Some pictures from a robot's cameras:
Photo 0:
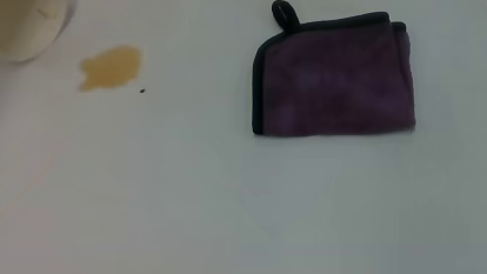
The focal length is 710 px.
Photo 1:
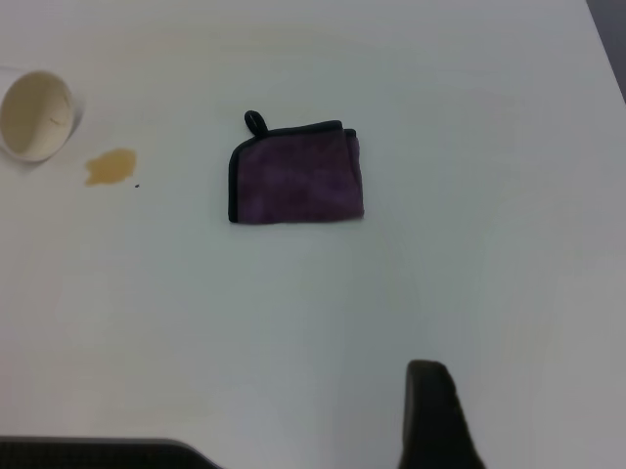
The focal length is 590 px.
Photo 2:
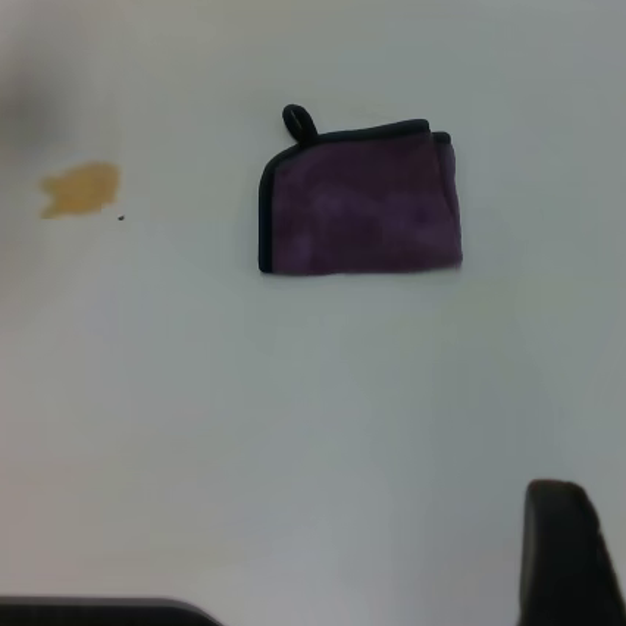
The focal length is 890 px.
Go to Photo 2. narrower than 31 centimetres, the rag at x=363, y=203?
Yep.
